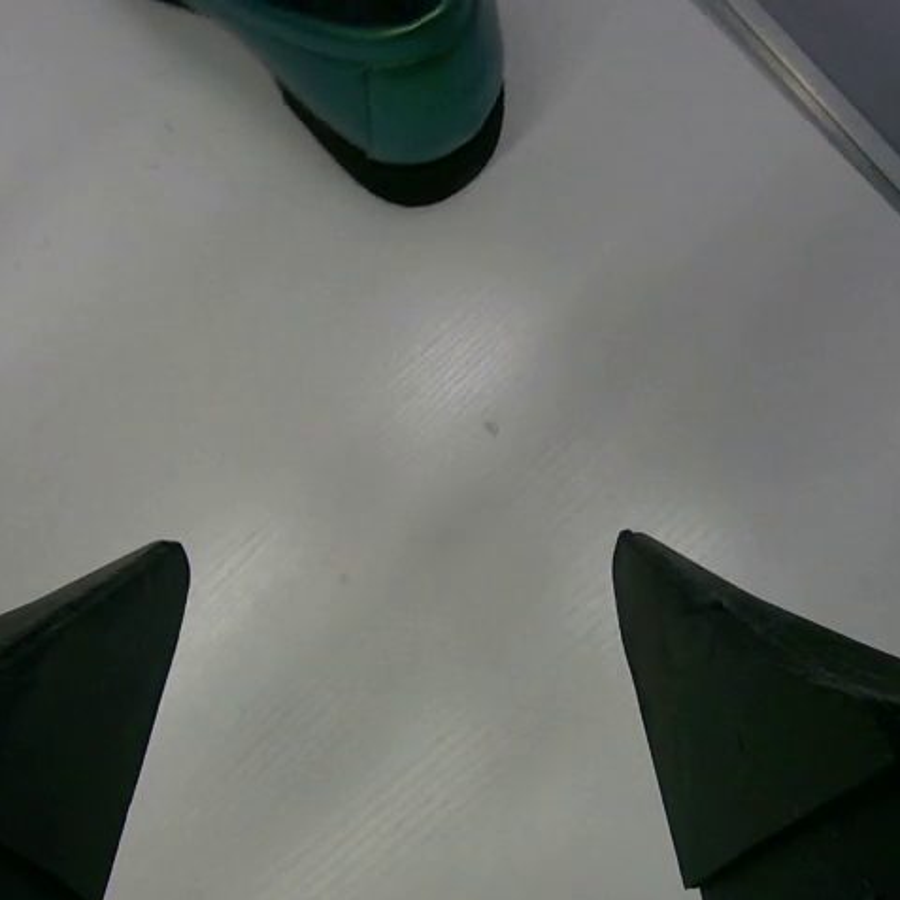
* **gripper advance to level with the larger-showing flip-flop at pixel <393, 83> (inches):** 6.6
